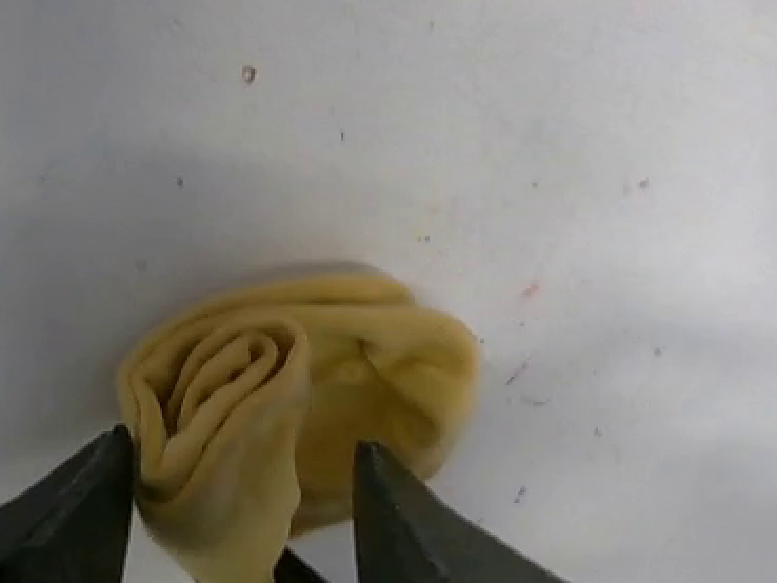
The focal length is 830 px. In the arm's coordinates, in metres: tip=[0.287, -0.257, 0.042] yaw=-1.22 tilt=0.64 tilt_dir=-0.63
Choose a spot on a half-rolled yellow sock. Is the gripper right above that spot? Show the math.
Half-rolled yellow sock: at (251, 394)
Spot straight below the gripper: (230, 441)
Error right in the image ≈ 0.007 m
Error up in the image ≈ 0.006 m
Image right, in the arm's axes = (cos(yaw), sin(yaw)) = (cos(-1.22), sin(-1.22)) = (0.344, -0.939)
Image up, in the arm's axes = (-sin(yaw), cos(yaw)) = (0.939, 0.344)
Move = error right × image right + error up × image up = 0.007 × (0.344, -0.939) + 0.006 × (0.939, 0.344) = (0.008, -0.005) m
New position = tip + move = (0.287, -0.257) + (0.008, -0.005) = (0.295, -0.262) m
Distance to move = √(0.008² + (-0.005)²) = 0.009 m
Lined up (within 0.02 m)? 0.009 < 0.02, so yes
